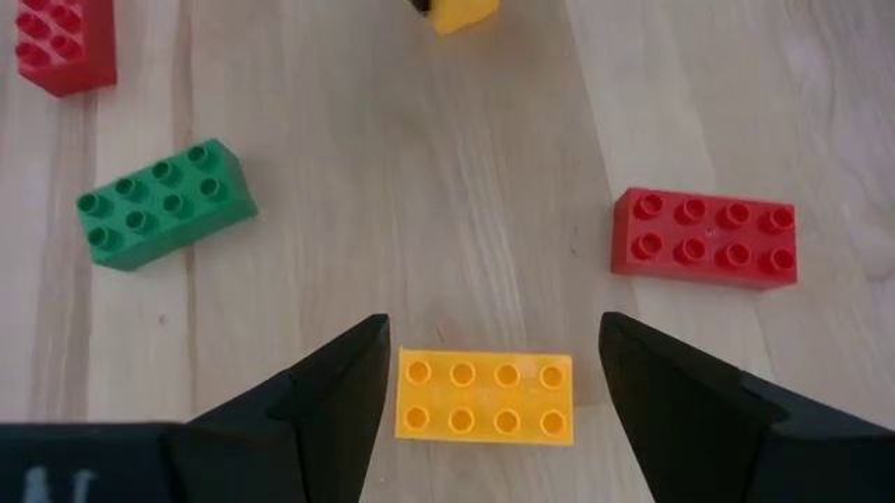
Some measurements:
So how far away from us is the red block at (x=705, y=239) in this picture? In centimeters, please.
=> 17.2 centimeters
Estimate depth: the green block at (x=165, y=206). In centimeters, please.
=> 18.2 centimeters
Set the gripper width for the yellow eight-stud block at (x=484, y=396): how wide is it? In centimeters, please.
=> 3.1 centimeters
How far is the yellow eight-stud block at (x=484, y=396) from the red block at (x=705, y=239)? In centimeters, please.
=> 10.3 centimeters
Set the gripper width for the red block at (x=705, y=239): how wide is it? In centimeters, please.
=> 3.2 centimeters
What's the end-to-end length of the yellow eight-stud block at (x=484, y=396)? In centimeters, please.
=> 6.2 centimeters
